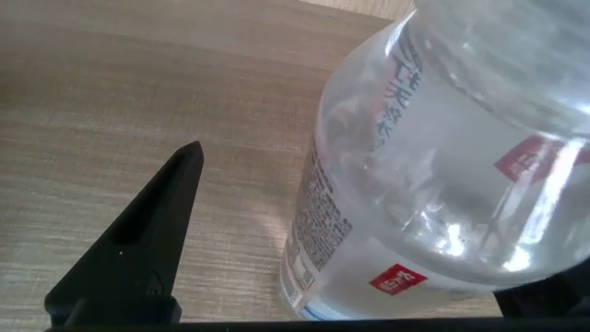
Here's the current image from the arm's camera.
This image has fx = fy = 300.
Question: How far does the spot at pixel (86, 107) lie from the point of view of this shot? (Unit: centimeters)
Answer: 21.5 cm

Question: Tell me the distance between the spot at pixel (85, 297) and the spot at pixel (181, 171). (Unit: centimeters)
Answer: 4.4 cm

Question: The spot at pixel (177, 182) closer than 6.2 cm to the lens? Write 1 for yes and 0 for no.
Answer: 0

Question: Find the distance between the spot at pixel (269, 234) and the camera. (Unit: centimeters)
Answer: 19.2 cm

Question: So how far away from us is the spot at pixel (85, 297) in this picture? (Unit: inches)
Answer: 2.4 in

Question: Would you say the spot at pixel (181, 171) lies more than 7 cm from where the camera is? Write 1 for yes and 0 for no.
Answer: 1

